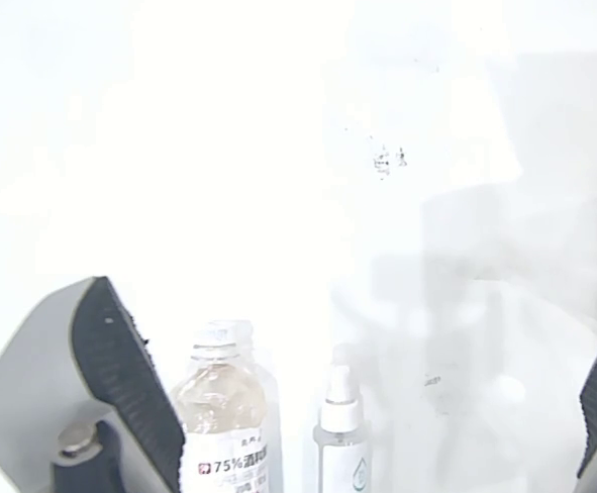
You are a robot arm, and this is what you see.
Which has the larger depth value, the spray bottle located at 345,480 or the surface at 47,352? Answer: the spray bottle located at 345,480
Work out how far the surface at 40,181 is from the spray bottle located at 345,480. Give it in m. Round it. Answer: about 0.30 m
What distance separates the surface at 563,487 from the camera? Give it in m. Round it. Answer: about 0.34 m
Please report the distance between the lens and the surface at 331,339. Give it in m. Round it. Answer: about 0.35 m
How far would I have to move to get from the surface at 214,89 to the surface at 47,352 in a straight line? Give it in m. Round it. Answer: about 0.29 m
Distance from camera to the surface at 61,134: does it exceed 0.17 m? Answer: yes
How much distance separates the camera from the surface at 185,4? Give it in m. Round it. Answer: about 0.36 m
